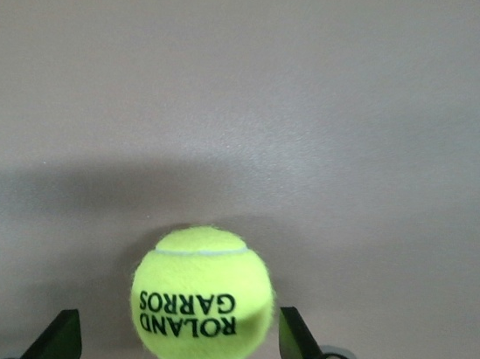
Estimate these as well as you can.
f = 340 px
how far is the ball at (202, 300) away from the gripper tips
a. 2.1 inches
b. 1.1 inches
b
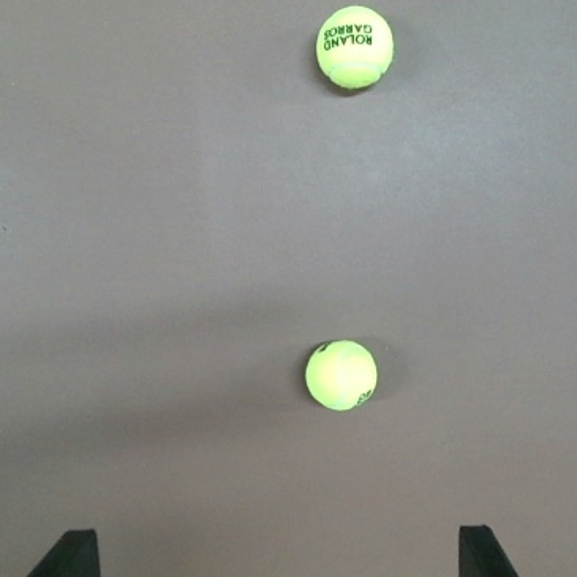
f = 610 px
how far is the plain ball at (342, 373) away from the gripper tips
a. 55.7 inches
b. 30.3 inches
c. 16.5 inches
c
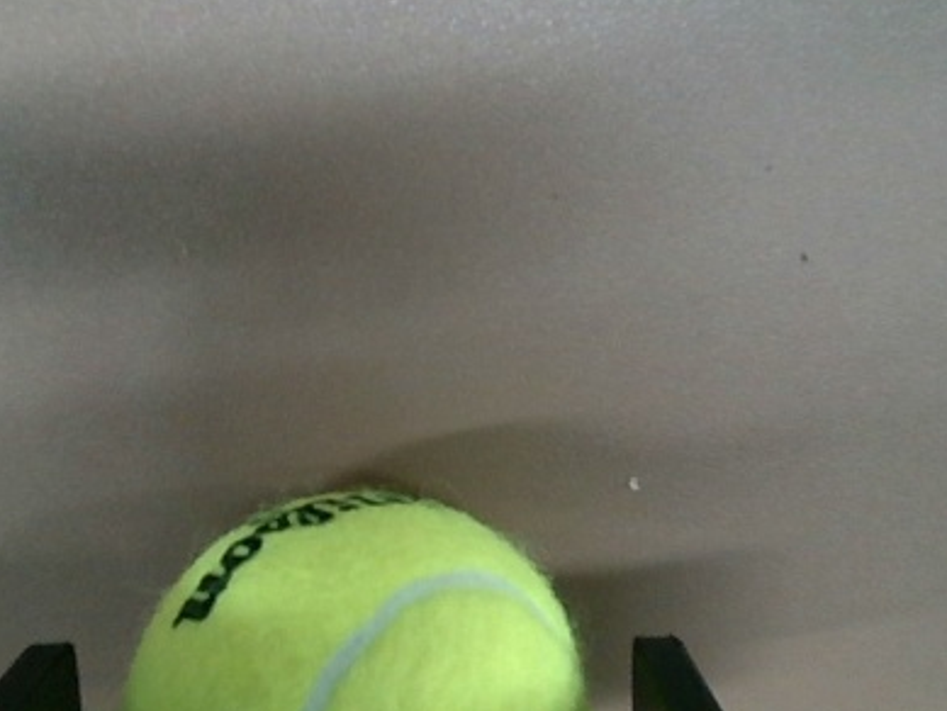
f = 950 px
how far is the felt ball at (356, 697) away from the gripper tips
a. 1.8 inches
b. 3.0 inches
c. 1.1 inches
a
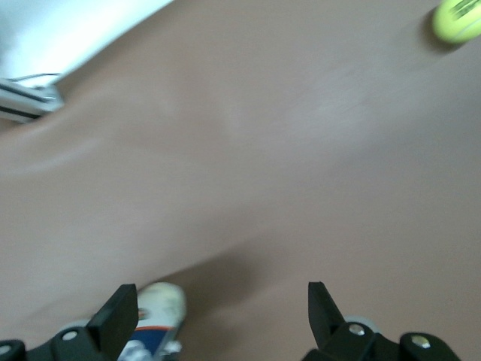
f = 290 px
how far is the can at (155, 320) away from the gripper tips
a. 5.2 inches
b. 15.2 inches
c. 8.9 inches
c
